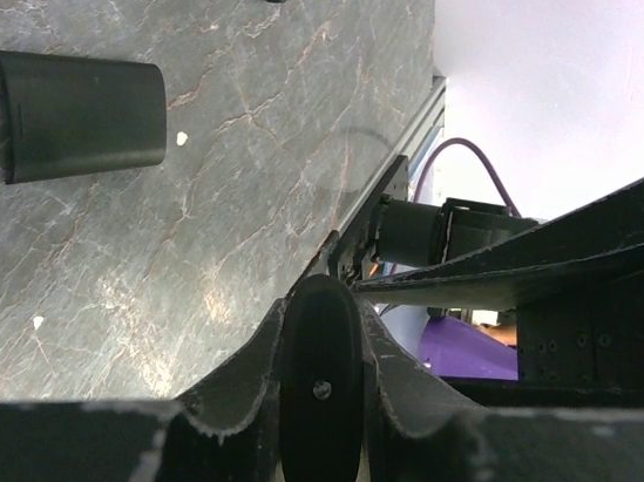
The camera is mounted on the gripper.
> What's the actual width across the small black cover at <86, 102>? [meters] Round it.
0.04
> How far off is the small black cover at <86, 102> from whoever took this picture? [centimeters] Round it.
17
